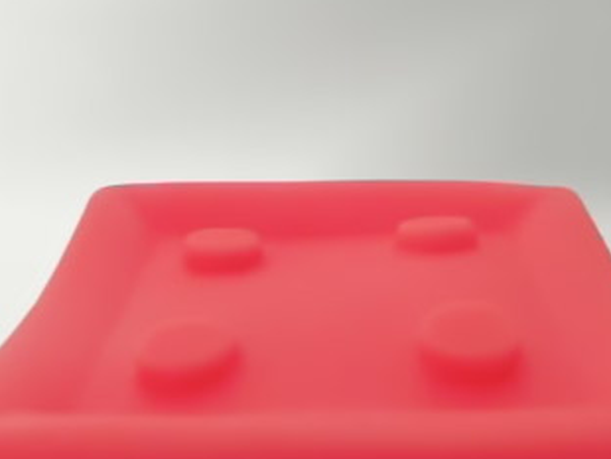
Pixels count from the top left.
Depth to the point at 192,131, please. -> 20.9 centimeters
Which one is closer up, the point at 552,351 or the point at 79,184? -> the point at 552,351
camera to the point at 32,343 distance pls -> 7.7 centimeters
What is the distance between the camera and the point at 178,398? -> 7.2 centimeters
How far into the scene is the point at 296,326, counting from the camera? -> 8.0 centimeters
Depth to the point at 322,215, please. -> 9.9 centimeters
